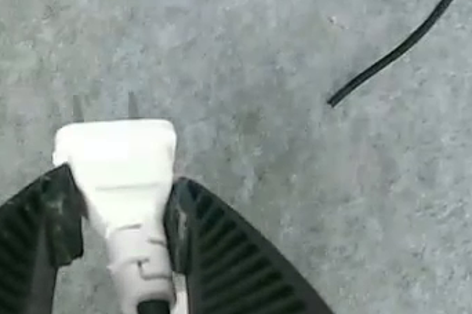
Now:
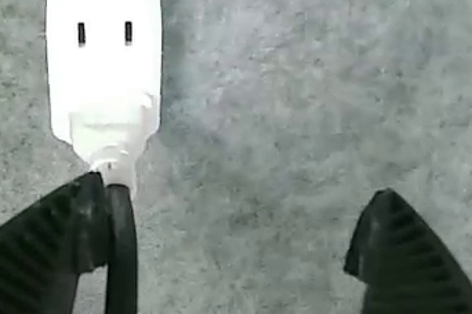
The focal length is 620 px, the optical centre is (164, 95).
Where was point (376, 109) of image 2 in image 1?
out of view
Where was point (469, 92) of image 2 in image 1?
out of view
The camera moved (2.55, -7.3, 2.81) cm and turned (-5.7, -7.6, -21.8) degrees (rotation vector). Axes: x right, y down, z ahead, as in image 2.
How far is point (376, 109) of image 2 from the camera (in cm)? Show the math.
In image 1: out of view, so can't triangulate
Depth ≈ 19.6 cm
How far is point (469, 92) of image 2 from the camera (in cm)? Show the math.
In image 1: out of view, so can't triangulate
Depth ≈ 19.7 cm
